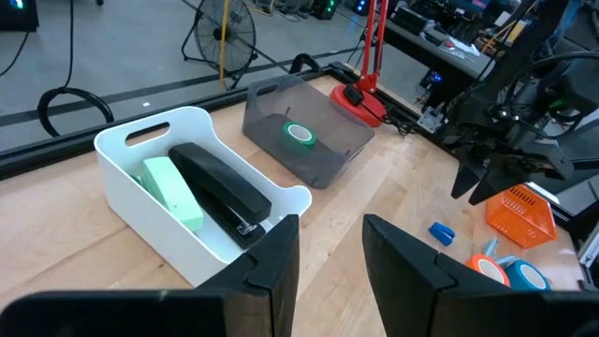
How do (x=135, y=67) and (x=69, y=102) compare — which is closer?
(x=69, y=102)

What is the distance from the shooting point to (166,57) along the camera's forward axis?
2.28 metres

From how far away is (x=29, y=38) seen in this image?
6.033 feet

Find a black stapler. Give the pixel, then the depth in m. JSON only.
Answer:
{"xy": [220, 187], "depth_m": 0.334}

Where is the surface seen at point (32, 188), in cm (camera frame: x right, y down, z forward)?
(-27.8, 1.8, 30.9)

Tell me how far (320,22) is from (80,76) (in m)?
3.76

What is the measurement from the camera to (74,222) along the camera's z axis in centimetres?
30.0

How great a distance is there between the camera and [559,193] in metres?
1.09

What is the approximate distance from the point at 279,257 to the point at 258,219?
26.4 centimetres

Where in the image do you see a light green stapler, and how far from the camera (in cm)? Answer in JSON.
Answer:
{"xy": [173, 191], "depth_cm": 30.3}

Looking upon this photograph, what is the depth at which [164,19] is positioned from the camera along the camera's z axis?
2.77 metres

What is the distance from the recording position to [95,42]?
2.08m

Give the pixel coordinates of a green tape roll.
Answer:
(299, 134)

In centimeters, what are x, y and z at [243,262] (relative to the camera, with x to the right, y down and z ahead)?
(-1.3, 2.1, 7.0)

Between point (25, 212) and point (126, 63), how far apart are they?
6.970 feet

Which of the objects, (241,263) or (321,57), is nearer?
(241,263)

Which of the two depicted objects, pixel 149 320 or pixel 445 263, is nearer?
pixel 149 320

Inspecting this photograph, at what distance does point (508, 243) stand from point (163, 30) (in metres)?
2.90

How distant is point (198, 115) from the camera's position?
377 mm

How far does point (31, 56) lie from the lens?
172.4 centimetres
